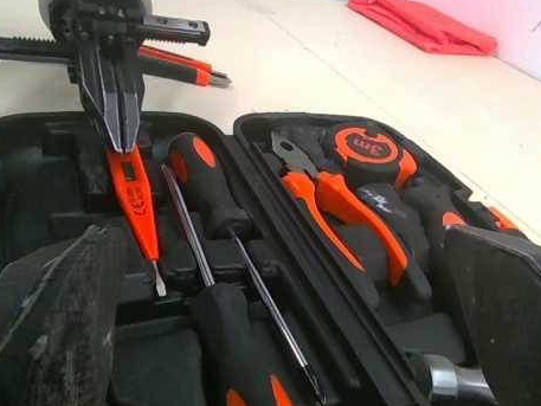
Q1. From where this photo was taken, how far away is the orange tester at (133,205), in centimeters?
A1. The camera is 23.2 centimeters from the orange tester at (133,205).

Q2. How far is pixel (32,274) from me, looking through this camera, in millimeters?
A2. It's 66 millimeters away.

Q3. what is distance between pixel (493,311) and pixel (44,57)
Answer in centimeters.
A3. 26.1 centimeters

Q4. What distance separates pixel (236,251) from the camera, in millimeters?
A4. 229 millimeters, roughly.

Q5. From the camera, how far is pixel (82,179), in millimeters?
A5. About 255 millimeters.

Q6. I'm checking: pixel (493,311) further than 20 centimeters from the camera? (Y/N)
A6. N.

